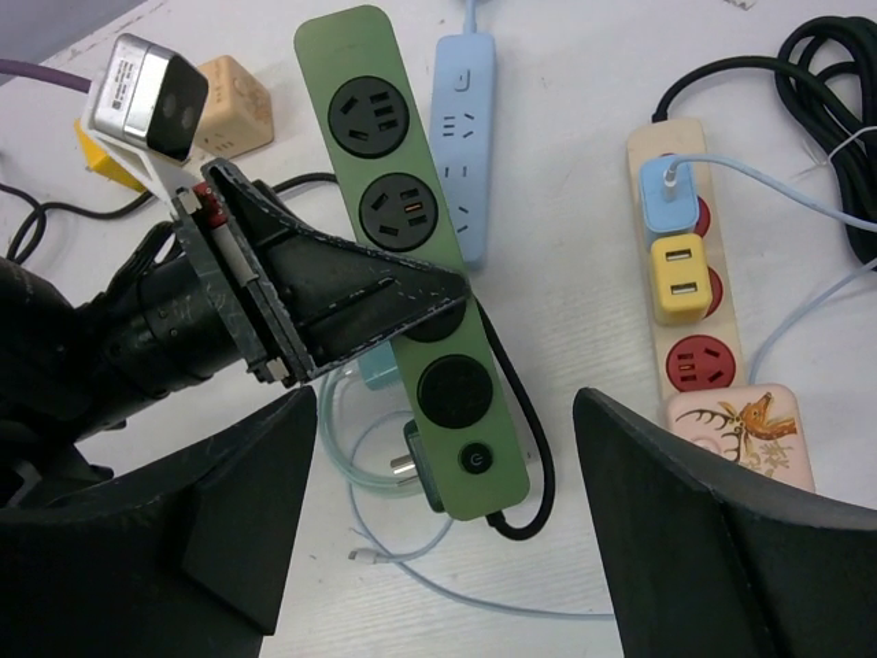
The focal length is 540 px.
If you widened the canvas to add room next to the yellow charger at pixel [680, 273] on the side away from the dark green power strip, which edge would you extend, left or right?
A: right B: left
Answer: A
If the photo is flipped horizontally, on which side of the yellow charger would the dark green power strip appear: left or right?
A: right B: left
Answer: A
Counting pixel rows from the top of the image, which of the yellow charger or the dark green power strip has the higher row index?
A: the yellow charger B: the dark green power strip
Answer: A
